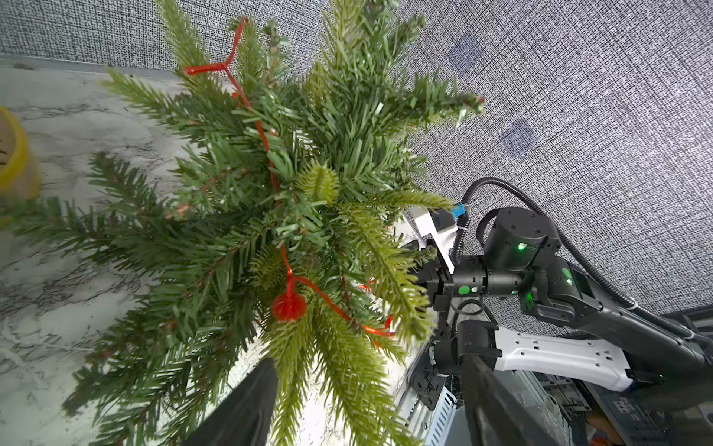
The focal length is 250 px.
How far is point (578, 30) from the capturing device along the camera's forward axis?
0.493 metres

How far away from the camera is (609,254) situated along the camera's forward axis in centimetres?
57.8

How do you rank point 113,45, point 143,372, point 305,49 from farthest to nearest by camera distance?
point 305,49 → point 113,45 → point 143,372

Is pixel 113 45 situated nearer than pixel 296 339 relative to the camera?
No

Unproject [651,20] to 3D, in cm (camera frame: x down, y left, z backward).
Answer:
(-34.6, -51.0, -44.3)

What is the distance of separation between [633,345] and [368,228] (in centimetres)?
46.3

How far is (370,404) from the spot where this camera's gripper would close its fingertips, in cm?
5.6

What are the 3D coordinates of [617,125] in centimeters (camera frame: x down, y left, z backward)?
(-19.5, -51.4, -50.5)

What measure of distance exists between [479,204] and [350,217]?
2.101ft

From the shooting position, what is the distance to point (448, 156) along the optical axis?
0.700 meters

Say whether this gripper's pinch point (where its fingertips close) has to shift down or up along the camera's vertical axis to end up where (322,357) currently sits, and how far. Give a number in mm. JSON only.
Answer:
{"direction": "down", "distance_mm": 25}

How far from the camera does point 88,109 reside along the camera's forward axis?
0.359 m

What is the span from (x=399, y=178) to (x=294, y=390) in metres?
0.138

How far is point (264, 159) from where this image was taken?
15.2cm

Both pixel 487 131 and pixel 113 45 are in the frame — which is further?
pixel 487 131

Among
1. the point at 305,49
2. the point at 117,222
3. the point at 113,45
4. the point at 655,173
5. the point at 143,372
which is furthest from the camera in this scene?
the point at 305,49

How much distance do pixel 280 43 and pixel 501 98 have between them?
2.023 ft

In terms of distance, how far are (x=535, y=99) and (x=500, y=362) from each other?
0.527 m

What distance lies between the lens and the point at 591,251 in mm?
595

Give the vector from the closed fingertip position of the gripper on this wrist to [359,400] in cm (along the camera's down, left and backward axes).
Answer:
(3.8, 0.3, -4.0)

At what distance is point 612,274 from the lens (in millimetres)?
588

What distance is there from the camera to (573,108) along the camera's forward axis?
1.741 feet

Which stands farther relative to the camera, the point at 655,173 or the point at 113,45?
the point at 655,173

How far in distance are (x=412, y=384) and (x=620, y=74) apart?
2.288ft

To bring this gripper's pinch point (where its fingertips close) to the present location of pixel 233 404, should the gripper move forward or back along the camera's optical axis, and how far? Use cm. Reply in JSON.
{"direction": "back", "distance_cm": 2.5}

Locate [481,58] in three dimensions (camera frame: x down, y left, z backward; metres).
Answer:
(-0.374, -0.279, -0.591)

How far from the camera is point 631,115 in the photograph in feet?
1.611
